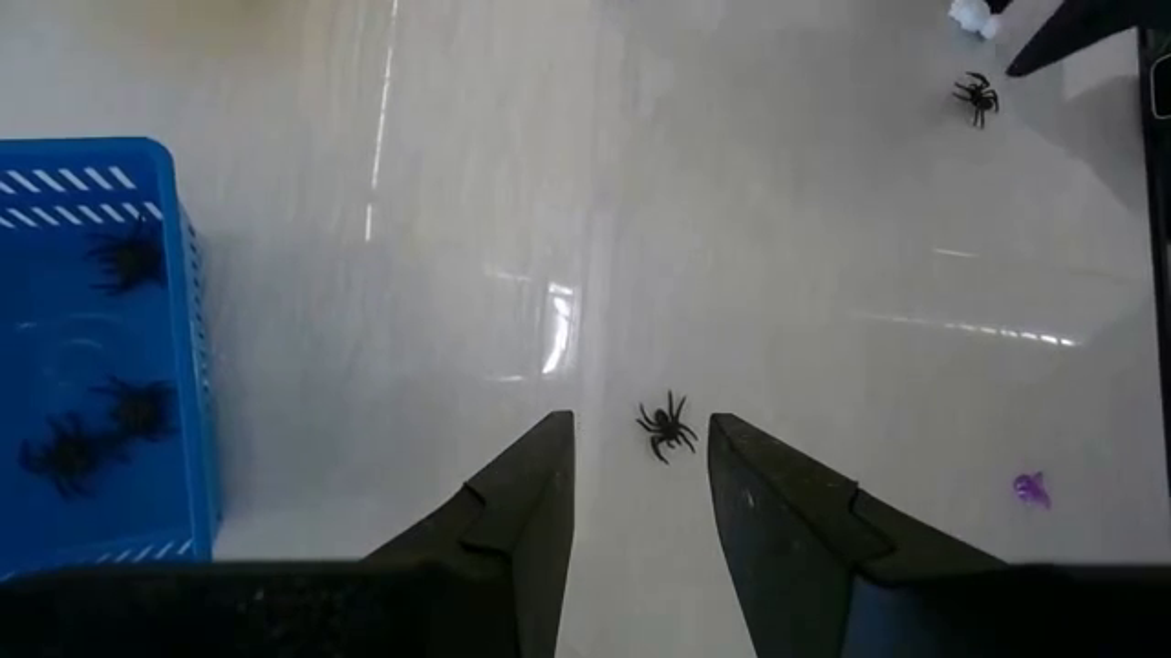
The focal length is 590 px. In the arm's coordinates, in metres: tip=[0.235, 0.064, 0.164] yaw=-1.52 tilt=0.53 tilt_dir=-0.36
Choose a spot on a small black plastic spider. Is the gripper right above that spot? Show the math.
Small black plastic spider: pixel (139, 408)
Spot straight below the gripper: (530, 424)
Error right in the picture ≈ -0.156 m
Error up in the picture ≈ 0.007 m
Picture right, in the arm's axes = (cos(yaw), sin(yaw)) = (cos(-1.52), sin(-1.52)) = (0.051, -0.999)
Picture up, in the arm's axes = (-sin(yaw), cos(yaw)) = (0.999, 0.051)
Move = error right × picture right + error up × picture up = -0.156 × (0.051, -0.999) + 0.007 × (0.999, 0.051) = (-0.001, 0.156) m
Goal = tip + move = (0.235, 0.064) + (-0.001, 0.156) = (0.234, 0.220) m
Distance to move = √((-0.001)² + 0.156²) = 0.156 m
Lined up (within 0.02 m)? 0.156 ≥ 0.02, so no
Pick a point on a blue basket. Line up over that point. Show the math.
Blue basket: pixel (83, 337)
Spot straight below the gripper: (530, 424)
Error right in the picture ≈ -0.177 m
Error up in the picture ≈ 0.035 m
Picture right, in the arm's axes = (cos(yaw), sin(yaw)) = (cos(-1.52), sin(-1.52)) = (0.051, -0.999)
Picture up, in the arm's axes = (-sin(yaw), cos(yaw)) = (0.999, 0.051)
Move = error right × picture right + error up × picture up = -0.177 × (0.051, -0.999) + 0.035 × (0.999, 0.051) = (0.026, 0.179) m
Goal = tip + move = (0.235, 0.064) + (0.026, 0.179) = (0.261, 0.243) m
Distance to move = √(0.026² + 0.179²) = 0.181 m
Lined up before moving (within 0.02 m)? 0.181 ≥ 0.02, so no
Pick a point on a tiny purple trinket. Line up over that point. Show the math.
Tiny purple trinket: pixel (1031, 483)
Spot straight below the gripper: (530, 424)
Error right in the picture ≈ 0.299 m
Error up in the picture ≈ -0.038 m
Picture right, in the arm's axes = (cos(yaw), sin(yaw)) = (cos(-1.52), sin(-1.52)) = (0.051, -0.999)
Picture up, in the arm's axes = (-sin(yaw), cos(yaw)) = (0.999, 0.051)
Move = error right × picture right + error up × picture up = 0.299 × (0.051, -0.999) + (-0.038) × (0.999, 0.051) = (-0.023, -0.301) m
Goal = tip + move = (0.235, 0.064) + (-0.023, -0.301) = (0.212, -0.237) m
Distance to move = √((-0.023)² + (-0.301)²) = 0.302 m
Lined up before moving (within 0.02 m)? 0.302 ≥ 0.02, so no
